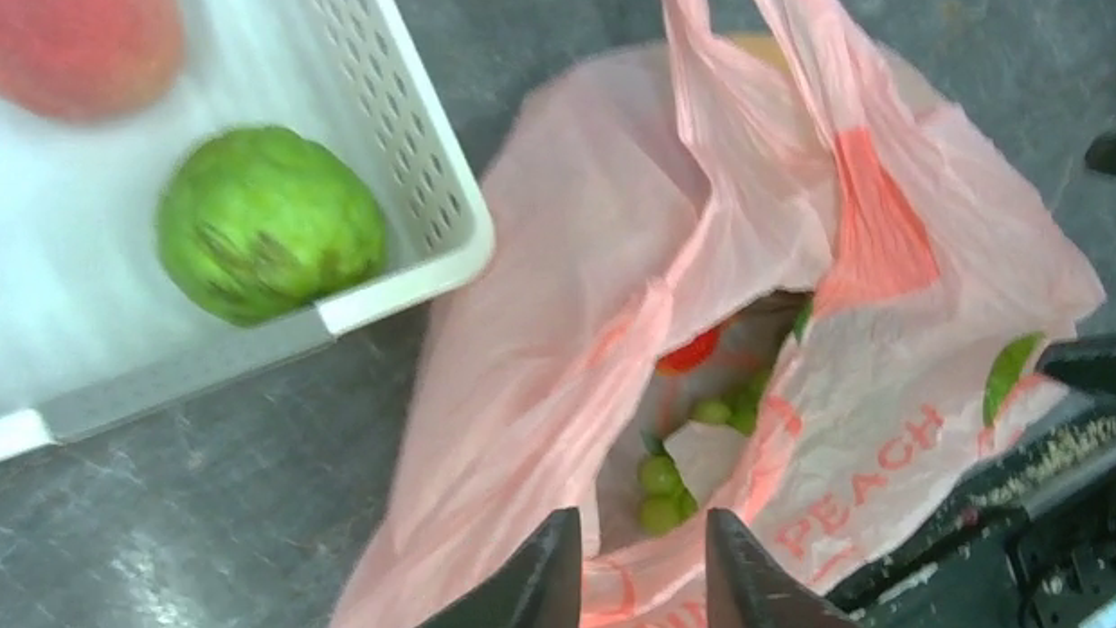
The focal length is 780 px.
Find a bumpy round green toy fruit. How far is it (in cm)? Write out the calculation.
Location: (272, 220)
Edges: (160, 261), (360, 179)
Span in the image = sqrt((360 - 160)^2 + (261 - 179)^2) = 216 px
Real span: about 6.9 cm
Distance from the camera = focal length * real span / span in the image = 780 * 6.9 / 216 = 24.9 cm
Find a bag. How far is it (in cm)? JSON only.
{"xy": [711, 179], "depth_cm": 28.2}
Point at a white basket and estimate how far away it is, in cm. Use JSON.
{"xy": [44, 337], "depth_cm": 27.9}
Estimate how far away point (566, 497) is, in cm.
25.3
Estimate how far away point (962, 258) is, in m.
0.271
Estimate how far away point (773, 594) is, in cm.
10.0
